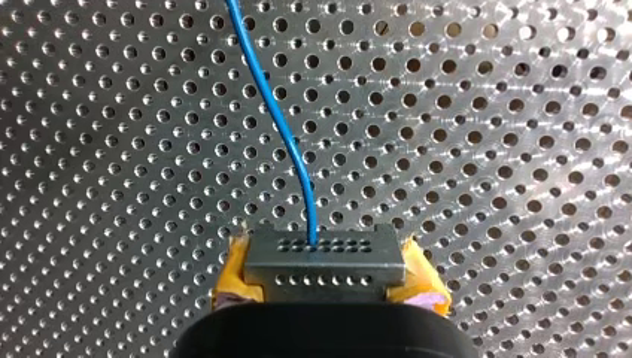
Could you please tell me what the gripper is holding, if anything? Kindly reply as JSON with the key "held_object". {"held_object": "grey block with rows of small holes"}
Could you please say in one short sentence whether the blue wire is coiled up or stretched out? The blue wire is stretched out in a gentle curve.
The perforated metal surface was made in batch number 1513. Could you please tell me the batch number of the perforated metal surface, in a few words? Batch number 1513
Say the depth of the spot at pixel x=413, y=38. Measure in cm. 25.9 centimetres
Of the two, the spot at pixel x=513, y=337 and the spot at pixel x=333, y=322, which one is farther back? The spot at pixel x=513, y=337
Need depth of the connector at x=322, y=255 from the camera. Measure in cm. 11.9 centimetres
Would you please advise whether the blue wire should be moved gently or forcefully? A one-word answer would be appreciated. Gently
